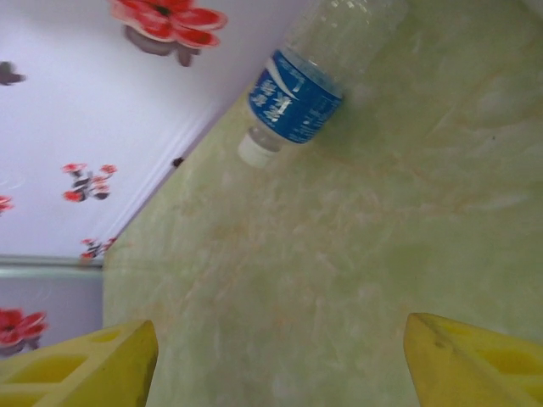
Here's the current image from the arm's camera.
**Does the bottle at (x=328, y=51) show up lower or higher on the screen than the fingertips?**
higher

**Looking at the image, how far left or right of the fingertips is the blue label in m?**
0.012 right

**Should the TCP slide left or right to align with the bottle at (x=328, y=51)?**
right

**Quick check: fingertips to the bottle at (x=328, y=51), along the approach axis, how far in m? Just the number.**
0.191

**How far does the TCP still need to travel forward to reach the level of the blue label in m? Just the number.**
0.176

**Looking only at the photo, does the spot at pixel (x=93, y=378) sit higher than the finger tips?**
no

